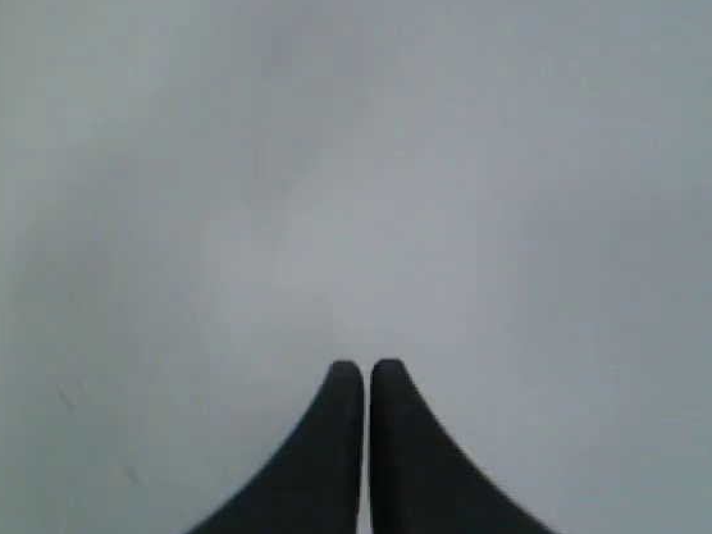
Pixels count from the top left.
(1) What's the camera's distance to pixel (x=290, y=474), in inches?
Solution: 3.1
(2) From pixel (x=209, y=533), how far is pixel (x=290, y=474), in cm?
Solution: 1.4
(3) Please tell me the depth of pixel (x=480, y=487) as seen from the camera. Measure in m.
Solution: 0.077
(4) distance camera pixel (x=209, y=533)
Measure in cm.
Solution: 6.7
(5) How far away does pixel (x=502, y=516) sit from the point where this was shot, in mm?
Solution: 71
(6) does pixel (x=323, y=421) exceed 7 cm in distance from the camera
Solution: yes
